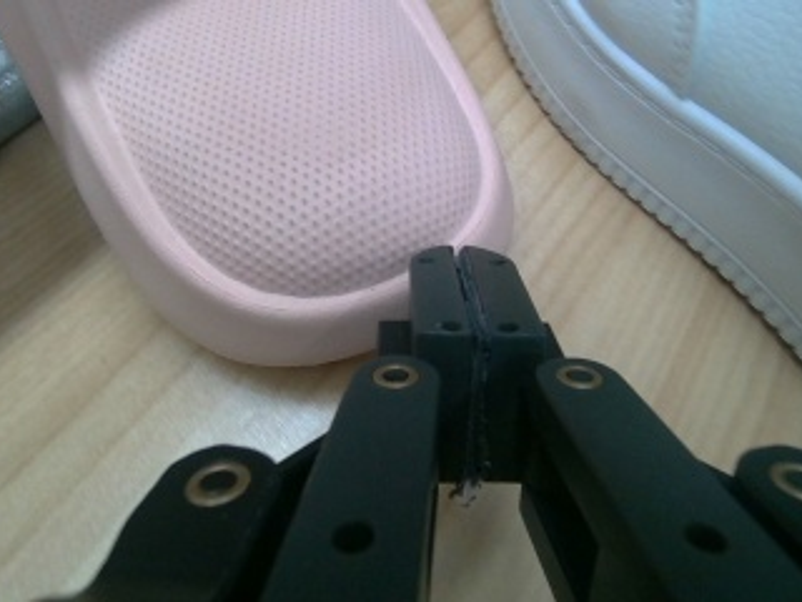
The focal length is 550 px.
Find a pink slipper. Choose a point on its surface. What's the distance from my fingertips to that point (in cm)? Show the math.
Where the fingertips would meet: pixel (445, 277), depth ≈ 10.8 cm
Pink slipper: pixel (289, 161), depth ≈ 10.6 cm
Forward = object depth - fingertip depth = 10.6 - 10.8 = -0.2 cm
Right of the fingertips ≈ -3.0 cm
Down from the fingertips ≈ -2.2 cm
Total distance = sqrt(forward^2 + right^2 + down^2) = sqrt((-0.2)^2 + (-3.0)^2 + (-2.2)^2) = 3.7 cm
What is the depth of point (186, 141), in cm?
10.4
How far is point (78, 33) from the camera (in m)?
0.109
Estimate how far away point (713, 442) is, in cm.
12.1
